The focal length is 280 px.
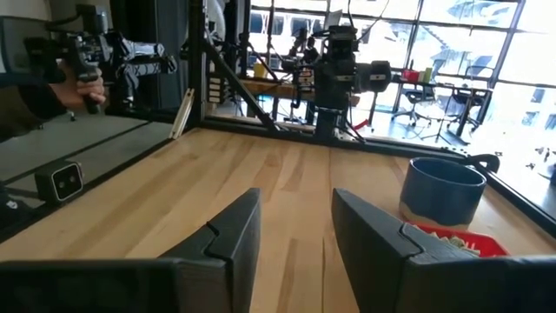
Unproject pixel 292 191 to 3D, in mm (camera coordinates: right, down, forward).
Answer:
(27, 64, 496)

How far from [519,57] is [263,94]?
155.26 inches

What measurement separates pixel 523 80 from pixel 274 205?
4813mm

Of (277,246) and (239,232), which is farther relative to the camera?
(277,246)

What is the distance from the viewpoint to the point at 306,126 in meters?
0.83

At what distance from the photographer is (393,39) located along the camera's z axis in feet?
13.10

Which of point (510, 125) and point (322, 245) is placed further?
point (510, 125)

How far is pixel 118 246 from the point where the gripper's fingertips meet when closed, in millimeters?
306

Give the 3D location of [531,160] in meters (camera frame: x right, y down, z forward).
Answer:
(3.062, 0.063, 3.367)

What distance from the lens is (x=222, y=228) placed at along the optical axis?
0.239 feet

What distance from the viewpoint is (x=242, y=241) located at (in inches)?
2.84

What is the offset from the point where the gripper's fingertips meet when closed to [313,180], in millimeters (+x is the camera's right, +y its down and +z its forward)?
(60, 30, 442)

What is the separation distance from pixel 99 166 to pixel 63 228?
187mm

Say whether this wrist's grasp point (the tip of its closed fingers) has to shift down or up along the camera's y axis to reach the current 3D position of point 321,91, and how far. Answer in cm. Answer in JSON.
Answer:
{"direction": "up", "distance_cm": 14.7}

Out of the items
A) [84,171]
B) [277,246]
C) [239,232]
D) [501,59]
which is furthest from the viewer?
[501,59]

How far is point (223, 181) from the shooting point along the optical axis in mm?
510

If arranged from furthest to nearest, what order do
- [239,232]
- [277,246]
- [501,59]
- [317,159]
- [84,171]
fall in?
[501,59] > [317,159] > [84,171] > [277,246] > [239,232]

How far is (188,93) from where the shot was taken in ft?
2.50

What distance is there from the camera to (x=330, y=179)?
22.00 inches

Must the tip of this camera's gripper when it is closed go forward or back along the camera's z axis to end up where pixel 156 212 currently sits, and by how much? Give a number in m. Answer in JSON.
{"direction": "forward", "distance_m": 0.289}

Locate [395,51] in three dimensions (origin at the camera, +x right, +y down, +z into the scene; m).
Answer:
(1.704, -1.480, 4.030)

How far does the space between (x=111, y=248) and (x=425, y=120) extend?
4.49 metres

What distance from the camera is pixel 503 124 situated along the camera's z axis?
382.5cm

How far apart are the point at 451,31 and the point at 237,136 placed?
4249mm

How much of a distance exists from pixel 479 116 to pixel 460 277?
15.848 feet

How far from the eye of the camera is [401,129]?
410.3cm

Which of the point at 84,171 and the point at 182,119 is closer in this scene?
the point at 84,171
